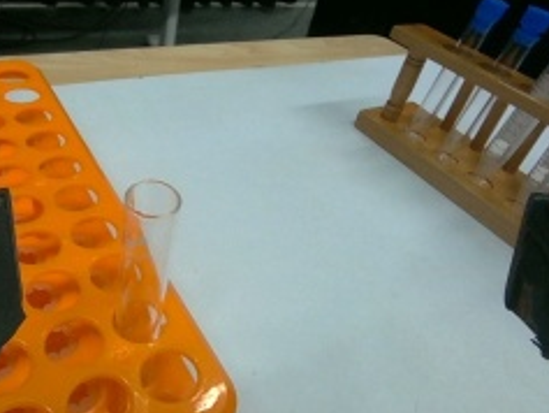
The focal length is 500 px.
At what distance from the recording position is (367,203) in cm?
34.1

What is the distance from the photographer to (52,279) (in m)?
0.171

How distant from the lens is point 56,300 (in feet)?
0.549

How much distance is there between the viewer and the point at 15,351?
0.484ft

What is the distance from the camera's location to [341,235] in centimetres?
30.8

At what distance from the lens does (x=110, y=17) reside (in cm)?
200.5

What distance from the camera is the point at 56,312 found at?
160 mm

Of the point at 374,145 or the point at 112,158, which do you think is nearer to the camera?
the point at 112,158

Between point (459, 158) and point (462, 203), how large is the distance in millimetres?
43

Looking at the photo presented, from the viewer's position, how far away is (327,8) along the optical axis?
152.0 cm

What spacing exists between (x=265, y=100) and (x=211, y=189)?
0.451ft

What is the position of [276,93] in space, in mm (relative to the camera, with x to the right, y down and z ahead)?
(1, -97, 436)

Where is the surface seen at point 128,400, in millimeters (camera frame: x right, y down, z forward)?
(-43, 57, 145)

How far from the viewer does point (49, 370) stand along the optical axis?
0.144 meters

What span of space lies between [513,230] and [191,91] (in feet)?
0.825

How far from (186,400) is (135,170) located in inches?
7.26

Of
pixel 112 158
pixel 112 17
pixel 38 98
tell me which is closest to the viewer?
pixel 38 98

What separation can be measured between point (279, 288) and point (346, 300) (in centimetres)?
3.6

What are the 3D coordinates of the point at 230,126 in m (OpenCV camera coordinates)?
(-0.034, -0.060, 0.374)

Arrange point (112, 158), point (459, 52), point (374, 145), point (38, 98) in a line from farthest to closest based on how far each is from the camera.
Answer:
point (374, 145) → point (459, 52) → point (112, 158) → point (38, 98)

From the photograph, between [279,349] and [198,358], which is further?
[279,349]

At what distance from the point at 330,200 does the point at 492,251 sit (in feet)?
0.344
